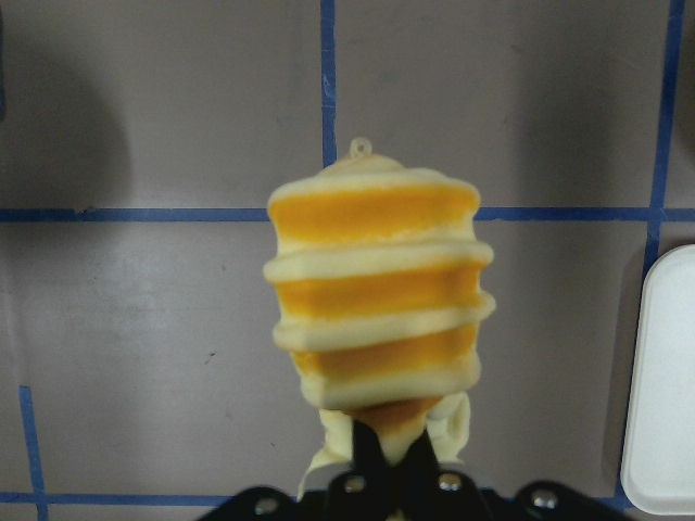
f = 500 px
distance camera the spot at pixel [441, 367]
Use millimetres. Approximately 128mm.
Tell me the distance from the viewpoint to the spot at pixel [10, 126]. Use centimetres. Estimated at 35.9cm.
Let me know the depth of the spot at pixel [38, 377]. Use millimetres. Maybe 398mm.
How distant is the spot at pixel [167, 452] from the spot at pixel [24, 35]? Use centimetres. 33.0cm or so.
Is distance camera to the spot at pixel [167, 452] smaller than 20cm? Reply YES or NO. NO
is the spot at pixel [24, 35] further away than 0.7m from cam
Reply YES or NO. NO
